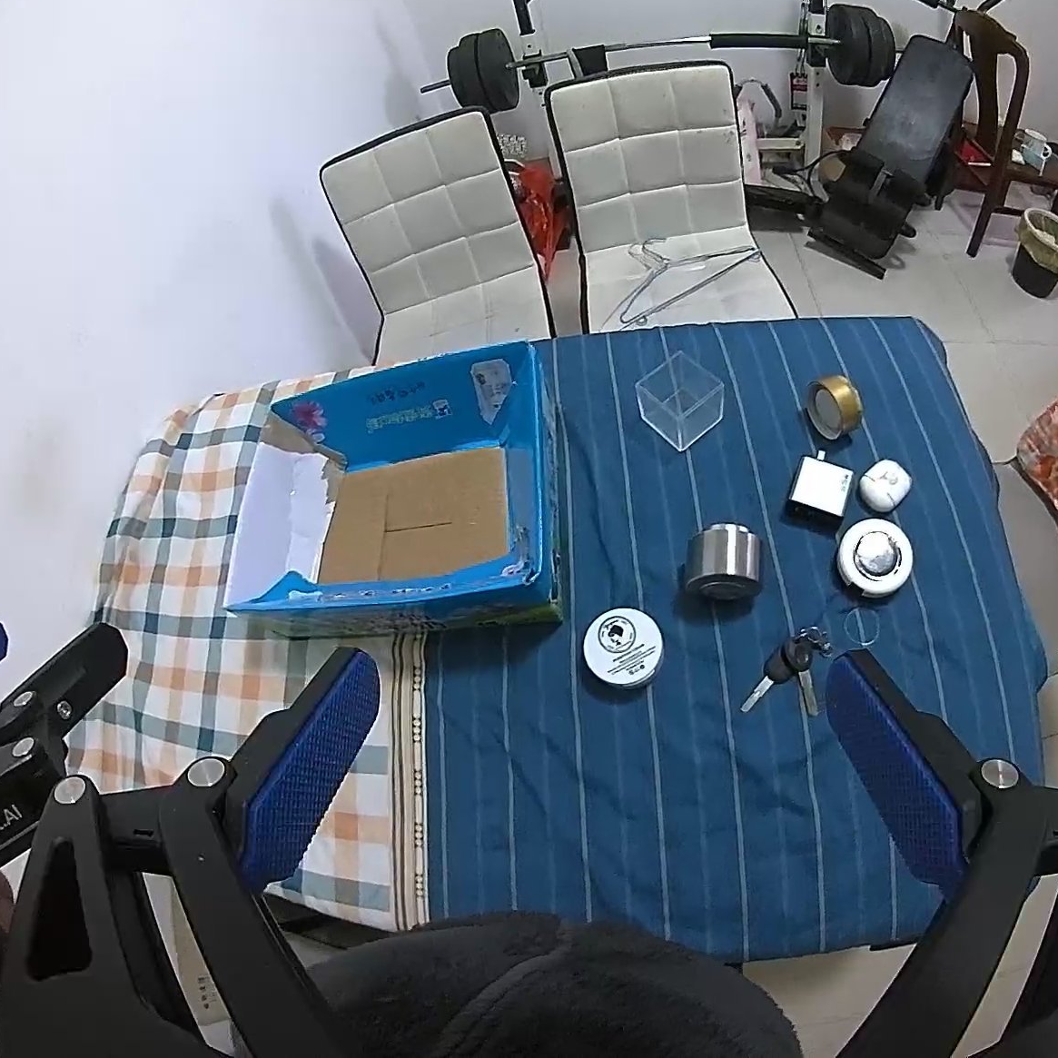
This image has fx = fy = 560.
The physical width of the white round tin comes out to 6.8 centimetres.
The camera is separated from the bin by 128.1 centimetres.
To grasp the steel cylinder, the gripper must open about 6.1 centimetres.
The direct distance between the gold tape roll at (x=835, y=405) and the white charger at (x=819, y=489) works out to 8.7 centimetres.
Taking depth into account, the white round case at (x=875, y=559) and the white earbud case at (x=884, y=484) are 8.1 centimetres apart.
